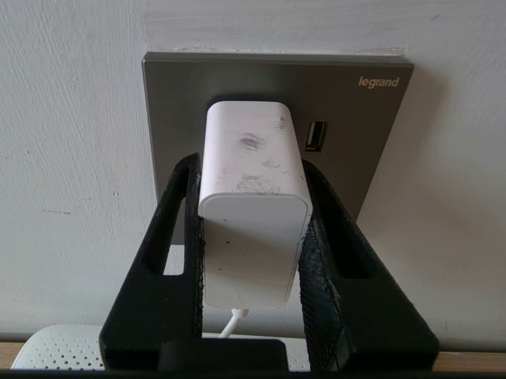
Operator: Drawing a vertical line through the white adapter, how many of the dark grey wall socket and the white adapter lie strictly to its right in the picture: none or one?
Robot: one
Operator: If the photo were a map with north at the top, would the white adapter be south of the dark grey wall socket?
Robot: yes
Operator: Which way would a fan aimed from the dark grey wall socket at the white adapter push the air, right or left as seen by the camera?
Robot: left
